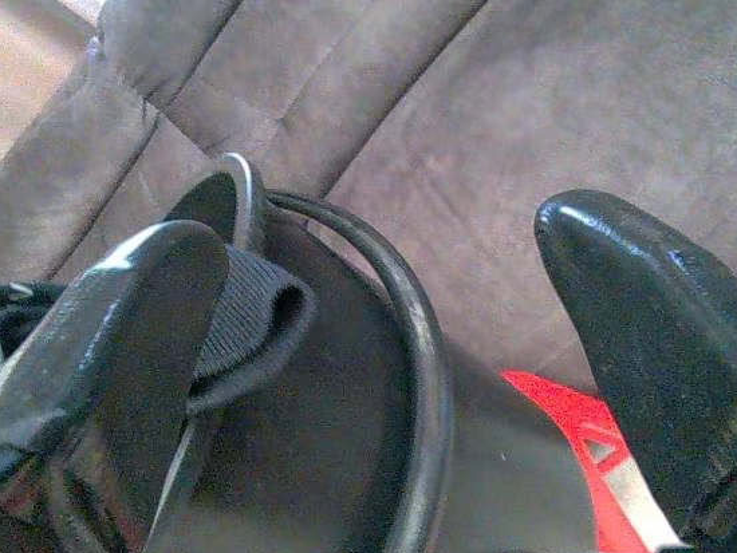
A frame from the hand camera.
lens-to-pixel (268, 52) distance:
761 mm
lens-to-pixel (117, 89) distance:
871 mm
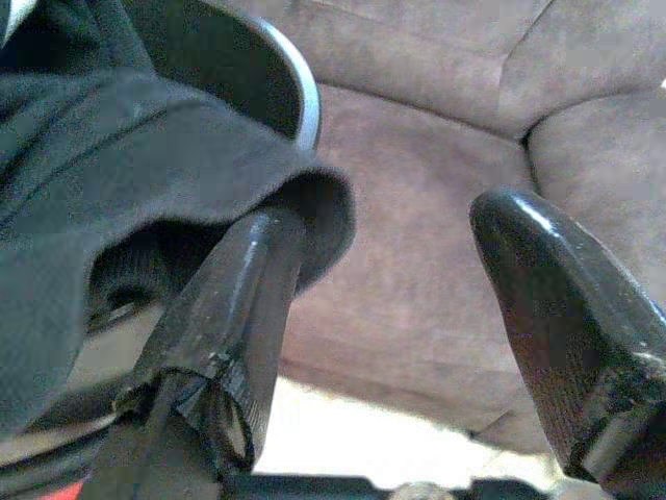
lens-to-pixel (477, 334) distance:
545 mm
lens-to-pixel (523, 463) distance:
835 mm
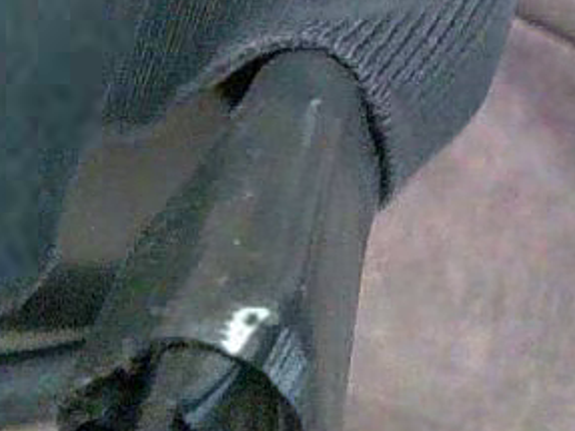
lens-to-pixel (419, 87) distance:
97 mm
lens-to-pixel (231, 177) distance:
68 mm
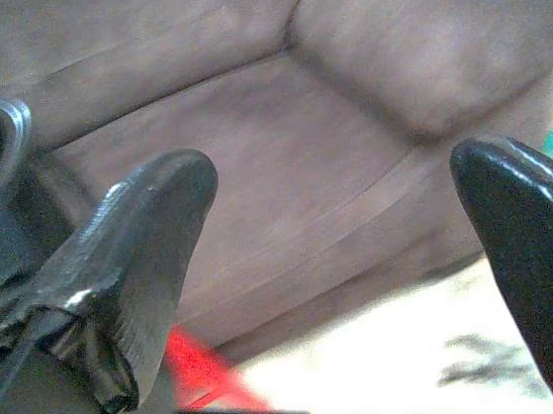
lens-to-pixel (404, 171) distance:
583 mm
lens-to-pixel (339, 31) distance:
746 mm
